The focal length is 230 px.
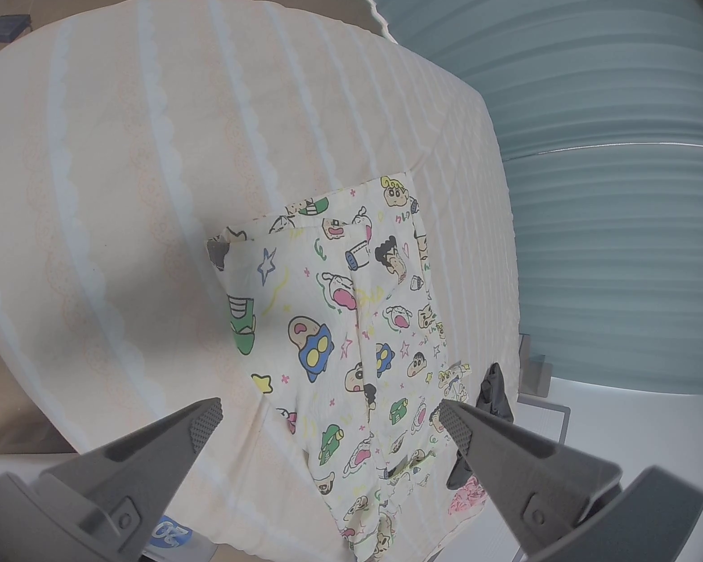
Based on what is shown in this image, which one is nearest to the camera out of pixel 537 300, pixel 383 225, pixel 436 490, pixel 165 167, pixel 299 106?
pixel 165 167

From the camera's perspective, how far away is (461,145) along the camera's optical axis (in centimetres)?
53.3

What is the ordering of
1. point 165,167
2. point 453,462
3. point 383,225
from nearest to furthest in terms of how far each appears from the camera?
point 165,167
point 383,225
point 453,462

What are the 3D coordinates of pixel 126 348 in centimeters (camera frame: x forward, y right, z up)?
(11.0, -14.9, -4.4)

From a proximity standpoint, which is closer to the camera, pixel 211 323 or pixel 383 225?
pixel 211 323

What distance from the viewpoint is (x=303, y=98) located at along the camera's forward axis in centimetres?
21.2

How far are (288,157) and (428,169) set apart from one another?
29.2 centimetres

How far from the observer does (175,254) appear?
0.136 meters

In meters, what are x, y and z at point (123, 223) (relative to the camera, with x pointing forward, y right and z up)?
(0.110, -0.149, 0.040)

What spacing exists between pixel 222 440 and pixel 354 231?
23.3 centimetres

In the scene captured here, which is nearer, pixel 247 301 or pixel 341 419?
pixel 247 301

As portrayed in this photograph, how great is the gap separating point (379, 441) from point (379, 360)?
12.8 cm

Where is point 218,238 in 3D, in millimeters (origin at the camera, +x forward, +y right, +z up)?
(148, -94, 31)

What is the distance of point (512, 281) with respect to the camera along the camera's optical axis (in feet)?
3.336

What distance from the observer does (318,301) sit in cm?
20.5

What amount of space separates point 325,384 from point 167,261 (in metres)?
0.170

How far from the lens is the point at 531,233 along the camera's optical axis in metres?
1.225

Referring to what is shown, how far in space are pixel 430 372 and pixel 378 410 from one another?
0.140 meters

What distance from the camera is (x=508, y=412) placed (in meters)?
0.672

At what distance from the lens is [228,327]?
0.535ft

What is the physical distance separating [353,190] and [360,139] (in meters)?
0.083

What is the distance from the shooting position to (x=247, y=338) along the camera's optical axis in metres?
0.152
